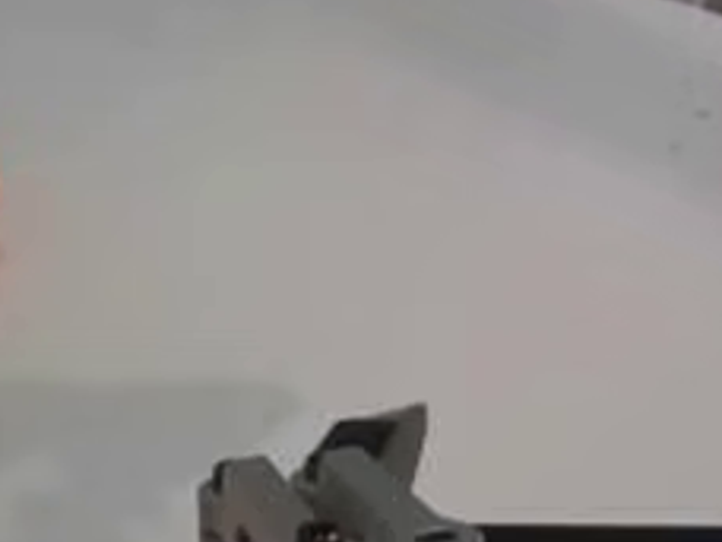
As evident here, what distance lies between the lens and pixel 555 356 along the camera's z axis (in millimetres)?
345

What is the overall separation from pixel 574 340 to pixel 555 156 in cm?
12.3

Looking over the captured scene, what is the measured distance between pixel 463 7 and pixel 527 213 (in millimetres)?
195

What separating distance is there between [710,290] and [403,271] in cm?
11.8

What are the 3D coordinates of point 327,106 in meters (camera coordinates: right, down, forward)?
(-0.013, -0.070, 0.456)

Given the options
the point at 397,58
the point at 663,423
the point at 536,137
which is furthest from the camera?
the point at 397,58

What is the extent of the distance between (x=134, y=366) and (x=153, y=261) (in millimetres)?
49

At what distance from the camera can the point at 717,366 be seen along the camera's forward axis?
0.350 m

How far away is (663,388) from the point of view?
33.7cm

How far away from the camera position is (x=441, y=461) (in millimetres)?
303

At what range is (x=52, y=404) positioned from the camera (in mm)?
306

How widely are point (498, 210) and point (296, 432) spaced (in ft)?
0.472

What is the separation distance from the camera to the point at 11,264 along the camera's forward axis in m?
0.350

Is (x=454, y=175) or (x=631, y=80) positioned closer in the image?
(x=454, y=175)

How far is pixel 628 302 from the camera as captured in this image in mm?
374

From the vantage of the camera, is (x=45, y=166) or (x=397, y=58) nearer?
(x=45, y=166)

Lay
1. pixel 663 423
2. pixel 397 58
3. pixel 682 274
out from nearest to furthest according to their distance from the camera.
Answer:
pixel 663 423 < pixel 682 274 < pixel 397 58

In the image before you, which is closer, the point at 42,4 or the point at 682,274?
the point at 682,274

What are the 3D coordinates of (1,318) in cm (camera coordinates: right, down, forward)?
(-10.0, 1.3, 33.0)

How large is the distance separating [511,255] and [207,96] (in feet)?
0.485

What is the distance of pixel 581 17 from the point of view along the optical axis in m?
0.578

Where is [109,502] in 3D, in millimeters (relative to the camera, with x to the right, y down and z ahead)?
(-60, 56, 282)

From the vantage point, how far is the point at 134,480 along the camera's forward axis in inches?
11.33
